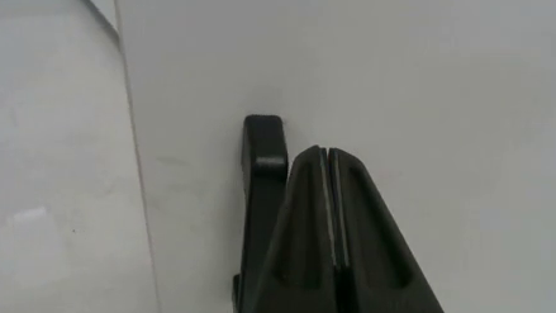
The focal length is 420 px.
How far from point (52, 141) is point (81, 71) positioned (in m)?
0.350

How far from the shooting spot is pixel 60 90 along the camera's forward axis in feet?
4.110

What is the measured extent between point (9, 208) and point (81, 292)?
0.255 metres

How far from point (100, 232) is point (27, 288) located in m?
0.179

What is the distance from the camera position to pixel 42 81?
1277 mm

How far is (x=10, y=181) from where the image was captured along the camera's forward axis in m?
0.966

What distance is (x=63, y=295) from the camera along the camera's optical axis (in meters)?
0.824

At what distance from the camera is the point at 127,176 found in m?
1.061

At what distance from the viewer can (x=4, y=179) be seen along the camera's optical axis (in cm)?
96.7

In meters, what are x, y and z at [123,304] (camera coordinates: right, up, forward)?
(-0.309, -0.298, 0.830)

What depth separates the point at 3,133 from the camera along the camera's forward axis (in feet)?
3.545

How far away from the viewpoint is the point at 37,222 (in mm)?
901

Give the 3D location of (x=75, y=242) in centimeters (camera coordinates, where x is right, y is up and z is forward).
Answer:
(-43.9, -18.8, 91.0)

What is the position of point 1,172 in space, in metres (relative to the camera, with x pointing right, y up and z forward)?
(-0.638, -0.039, 0.981)

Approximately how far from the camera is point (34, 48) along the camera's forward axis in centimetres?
140.7
